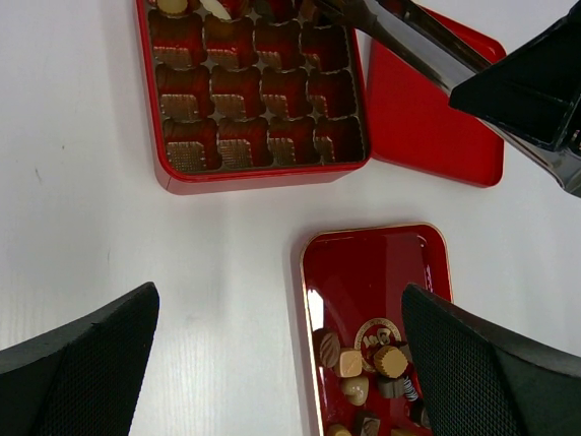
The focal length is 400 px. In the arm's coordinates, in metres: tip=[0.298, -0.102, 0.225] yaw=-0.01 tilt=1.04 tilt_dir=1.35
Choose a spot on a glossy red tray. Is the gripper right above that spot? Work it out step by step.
Glossy red tray: pixel (369, 266)
Going straight down, the gripper lands at: (198, 296)
Offset right in the image ≈ 0.168 m
Offset up in the image ≈ 0.031 m
Image right, in the arm's axes = (cos(yaw), sin(yaw)) = (cos(-0.01), sin(-0.01)) = (1.000, -0.010)
Image up, in the arm's axes = (-sin(yaw), cos(yaw)) = (0.010, 1.000)
Move = offset right × image right + offset up × image up = 0.168 × (1.000, -0.010) + 0.031 × (0.010, 1.000) = (0.168, 0.029) m
Target = tip + move = (0.298, -0.102) + (0.168, 0.029) = (0.466, -0.073) m
Distance to move = √(0.168² + 0.029²) = 0.170 m
Lined up (within 0.02 m)? 0.170 ≥ 0.02, so no
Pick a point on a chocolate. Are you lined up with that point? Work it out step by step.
Chocolate: pixel (356, 390)
Going straight down, the gripper lands at: (198, 296)
Offset right in the image ≈ 0.147 m
Offset up in the image ≈ -0.089 m
Image right, in the arm's axes = (cos(yaw), sin(yaw)) = (cos(-0.01), sin(-0.01)) = (1.000, -0.010)
Image up, in the arm's axes = (-sin(yaw), cos(yaw)) = (0.010, 1.000)
Move = offset right × image right + offset up × image up = 0.147 × (1.000, -0.010) + (-0.089) × (0.010, 1.000) = (0.146, -0.090) m
Target = tip + move = (0.298, -0.102) + (0.146, -0.090) = (0.444, -0.192) m
Distance to move = √(0.146² + (-0.090)²) = 0.172 m
Lined up (within 0.02 m)? 0.172 ≥ 0.02, so no
